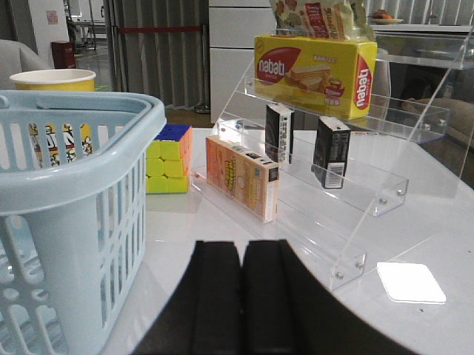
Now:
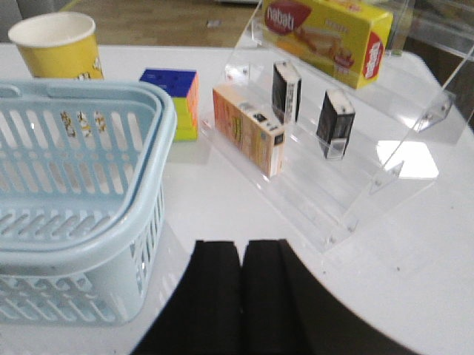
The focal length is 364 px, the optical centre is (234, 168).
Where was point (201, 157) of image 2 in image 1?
[191, 206]
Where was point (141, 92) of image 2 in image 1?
[133, 99]
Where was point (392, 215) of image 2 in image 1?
[404, 257]
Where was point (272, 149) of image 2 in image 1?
[267, 185]
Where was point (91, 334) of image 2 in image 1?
out of view
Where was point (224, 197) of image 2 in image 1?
hidden
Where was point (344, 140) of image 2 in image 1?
[342, 164]
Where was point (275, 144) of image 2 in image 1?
[270, 180]
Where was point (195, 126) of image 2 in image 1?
[186, 177]
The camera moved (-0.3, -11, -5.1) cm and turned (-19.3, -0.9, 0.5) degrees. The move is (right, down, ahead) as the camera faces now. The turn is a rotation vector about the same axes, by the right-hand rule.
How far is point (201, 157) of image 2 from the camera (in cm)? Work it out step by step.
Match in image 1: (191, 206)
Lens distortion: small
Corrected for the turn = (191, 206) rotated by (19.3, 0.9, -0.5) degrees = (196, 82)
Shift in y = 82 - 157 = -75 px
Pixels from centre = 82 - 168 = -86 px
Depth = (focal length * move down - pixels from centre * move ahead) / shift = (364 * (-11) - (-86) * (-5.1)) / (-75) = (-4004 - 438.6) / (-75) = -4442.6 / (-75) = 59.2 cm
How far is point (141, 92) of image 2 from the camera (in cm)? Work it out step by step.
Match in image 1: (133, 99)
Lens distortion: small
Corrected for the turn = (133, 99) rotated by (19.3, 0.9, -0.5) degrees = (125, -41)
Shift in y = -41 - 92 = -133 px
Pixels from centre = -41 - 168 = -209 px
Depth = (focal length * move down - pixels from centre * move ahead) / shift = (364 * (-11) - (-209) * (-5.1)) / (-133) = (-4004 - 1065.9) / (-133) = -5069.9 / (-133) = 38.1 cm
